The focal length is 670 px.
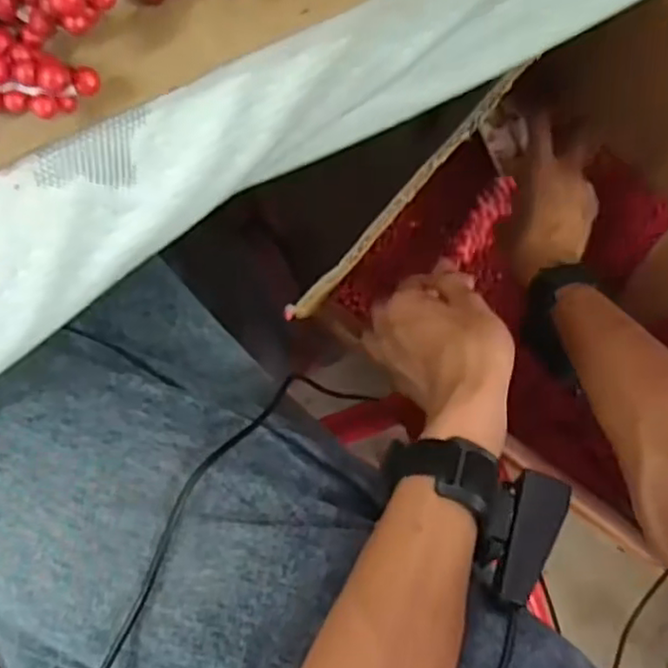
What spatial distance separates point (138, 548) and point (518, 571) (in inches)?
7.28

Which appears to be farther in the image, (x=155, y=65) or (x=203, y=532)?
(x=203, y=532)

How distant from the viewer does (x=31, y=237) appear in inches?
8.19

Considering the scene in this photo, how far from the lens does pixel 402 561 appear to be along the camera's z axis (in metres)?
0.301

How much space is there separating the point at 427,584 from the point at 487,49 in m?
0.232

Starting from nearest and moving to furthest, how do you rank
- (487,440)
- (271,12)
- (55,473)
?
(271,12)
(55,473)
(487,440)

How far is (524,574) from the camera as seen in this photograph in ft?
1.095

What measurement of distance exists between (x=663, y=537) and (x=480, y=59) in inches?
10.03

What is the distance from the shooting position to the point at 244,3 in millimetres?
182

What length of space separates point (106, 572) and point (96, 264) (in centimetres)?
13.5

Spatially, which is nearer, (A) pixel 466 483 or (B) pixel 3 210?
(B) pixel 3 210

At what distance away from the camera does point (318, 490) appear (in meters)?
0.344

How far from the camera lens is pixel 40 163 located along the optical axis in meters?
0.193

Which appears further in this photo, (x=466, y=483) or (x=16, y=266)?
(x=466, y=483)

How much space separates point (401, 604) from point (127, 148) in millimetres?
215

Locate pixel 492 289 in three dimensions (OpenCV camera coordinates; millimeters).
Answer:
(171, -48, 719)

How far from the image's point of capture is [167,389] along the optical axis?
0.333 meters

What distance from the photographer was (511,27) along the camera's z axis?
10.55 inches

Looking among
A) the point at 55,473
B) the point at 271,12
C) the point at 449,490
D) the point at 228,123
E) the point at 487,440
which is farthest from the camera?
the point at 487,440

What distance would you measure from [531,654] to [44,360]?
271 millimetres

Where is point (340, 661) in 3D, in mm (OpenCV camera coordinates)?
(3, 135, 275)

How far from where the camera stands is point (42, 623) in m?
0.286

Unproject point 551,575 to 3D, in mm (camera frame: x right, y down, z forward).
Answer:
(312, 347, 957)
